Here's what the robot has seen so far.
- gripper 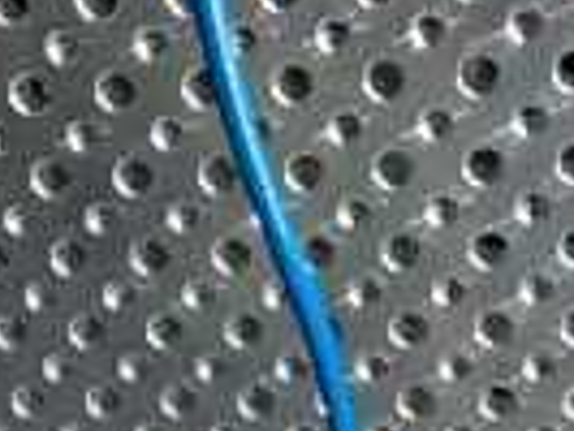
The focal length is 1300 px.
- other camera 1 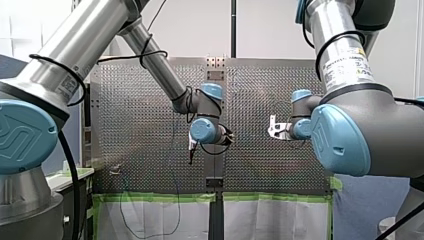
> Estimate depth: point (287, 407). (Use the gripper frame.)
31.9 cm
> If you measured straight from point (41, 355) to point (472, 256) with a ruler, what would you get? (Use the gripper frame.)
11.2 cm
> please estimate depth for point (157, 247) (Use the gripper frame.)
31.2 cm
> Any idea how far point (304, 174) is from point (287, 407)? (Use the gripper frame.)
6.1 cm
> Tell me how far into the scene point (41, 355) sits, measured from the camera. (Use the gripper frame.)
32.8 cm
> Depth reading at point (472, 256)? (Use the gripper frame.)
29.2 cm
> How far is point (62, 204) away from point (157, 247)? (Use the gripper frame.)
2.4 cm
